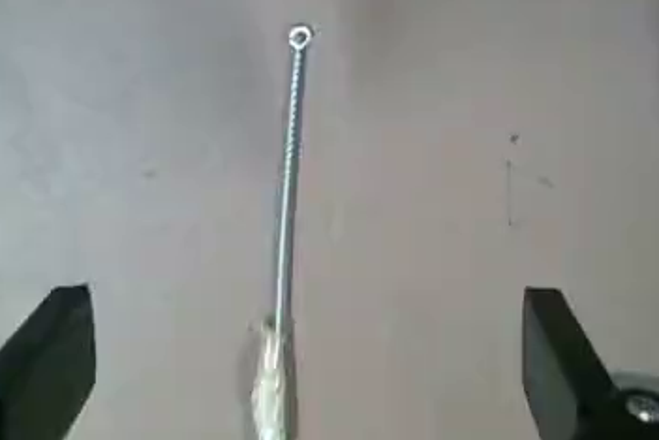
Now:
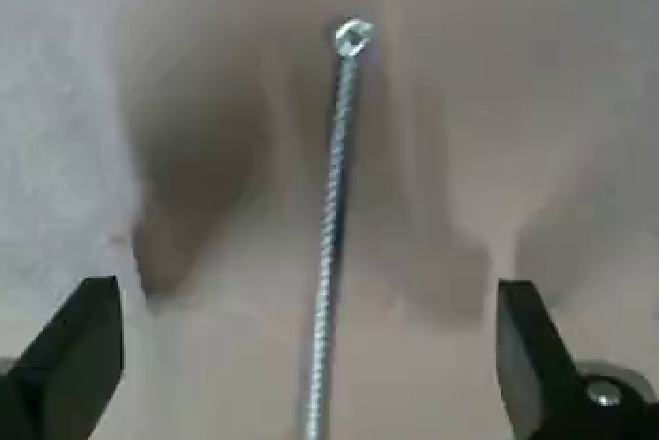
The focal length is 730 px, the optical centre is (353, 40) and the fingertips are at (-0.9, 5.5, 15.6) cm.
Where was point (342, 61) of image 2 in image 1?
[295, 51]
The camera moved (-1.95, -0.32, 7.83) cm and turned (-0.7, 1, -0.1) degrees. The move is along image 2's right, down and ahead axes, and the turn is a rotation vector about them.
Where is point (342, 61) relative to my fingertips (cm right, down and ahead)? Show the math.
In image 1: (295, 51)
Lens distortion: small
Without the rotation = (295, 51) rotated by (0.7, -1, 0.1) degrees = (282, 42)
Parallax in x = 282 − 342 = -60 px
Pixels from centre = 282 − 353 = -71 px
Depth = (focal length × move right − pixels from centre × move ahead) / parallax = (730 × (-1.95) − (-71) × 7.83) / (-60) = (-1423.5 − (-555.93)) / (-60) = -867.57 / (-60) = 14.5 cm
Right of the camera = (x − centre x) × depth / focal length = (342 − 353) × 14.5 / 730 = -0.2 cm
Down from the camera = (y − centre y) × depth / focal length = (61 − 40) × 14.5 / 730 = 0.4 cm
Offset = (right, down, depth) − fingertips = (-0.2, 0.4, 14.5) − (-0.9, 5.5, 15.6) = (0.7, -5.1, -1.1) cm
Is that point where the fingertips would close? no
